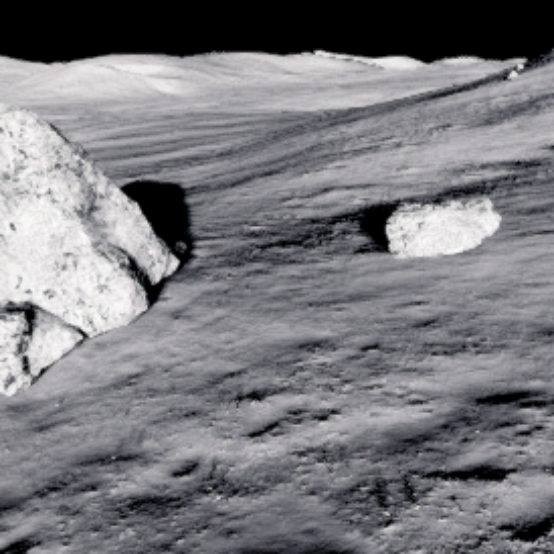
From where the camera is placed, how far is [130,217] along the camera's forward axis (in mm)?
16224

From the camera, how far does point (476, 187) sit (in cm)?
2315

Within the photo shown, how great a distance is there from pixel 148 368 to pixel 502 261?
8.32 meters

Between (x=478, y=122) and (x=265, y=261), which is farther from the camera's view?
(x=478, y=122)

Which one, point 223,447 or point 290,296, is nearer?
point 223,447

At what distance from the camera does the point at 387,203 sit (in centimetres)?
2324

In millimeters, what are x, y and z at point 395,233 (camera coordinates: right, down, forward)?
(2946, -1061, 16287)

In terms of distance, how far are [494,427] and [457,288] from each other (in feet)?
18.5

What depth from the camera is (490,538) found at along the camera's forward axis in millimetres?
6503

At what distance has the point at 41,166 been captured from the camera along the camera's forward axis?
14622 mm

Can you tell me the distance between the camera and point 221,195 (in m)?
32.3

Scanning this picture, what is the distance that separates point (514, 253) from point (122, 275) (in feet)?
30.0

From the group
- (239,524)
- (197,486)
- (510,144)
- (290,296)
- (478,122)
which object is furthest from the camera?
(478,122)

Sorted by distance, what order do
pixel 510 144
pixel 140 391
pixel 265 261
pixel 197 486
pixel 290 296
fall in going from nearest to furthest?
pixel 197 486 → pixel 140 391 → pixel 290 296 → pixel 265 261 → pixel 510 144

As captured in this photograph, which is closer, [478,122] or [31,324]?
[31,324]

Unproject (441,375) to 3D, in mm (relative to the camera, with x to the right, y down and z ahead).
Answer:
(2571, 1550, 10119)

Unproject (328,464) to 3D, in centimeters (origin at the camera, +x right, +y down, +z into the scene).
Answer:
(67, 246, 840)

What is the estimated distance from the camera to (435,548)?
6.46 m

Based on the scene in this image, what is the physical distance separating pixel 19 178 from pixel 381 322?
27.9ft

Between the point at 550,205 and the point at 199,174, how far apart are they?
28673 mm

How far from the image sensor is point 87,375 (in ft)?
43.6

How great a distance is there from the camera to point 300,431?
9.34 m

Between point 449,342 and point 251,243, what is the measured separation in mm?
10336
